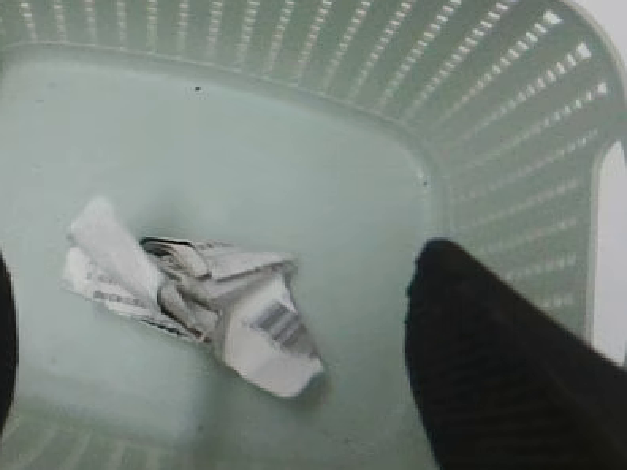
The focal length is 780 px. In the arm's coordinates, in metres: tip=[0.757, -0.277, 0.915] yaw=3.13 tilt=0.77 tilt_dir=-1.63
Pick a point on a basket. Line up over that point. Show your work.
Basket: pixel (48, 34)
Going straight down, the gripper lands at: (190, 365)
Gap right in the image ≈ -0.047 m
Gap up in the image ≈ 0.103 m
Image right, in the arm's axes = (cos(yaw), sin(yaw)) = (cos(3.13), sin(3.13)) = (-1.000, 0.012)
Image up, in the arm's axes = (-sin(yaw), cos(yaw)) = (-0.012, -1.000)
Move = gap right × image right + gap up × image up = -0.047 × (-1.000, 0.012) + 0.103 × (-0.012, -1.000) = (0.046, -0.104) m
Target = tip + move = (0.757, -0.277) + (0.046, -0.104) = (0.803, -0.381) m
Length of the move = √(0.046² + (-0.104)²) = 0.114 m
Lined up to begin with (within 0.02 m)? 0.114 ≥ 0.02, so no
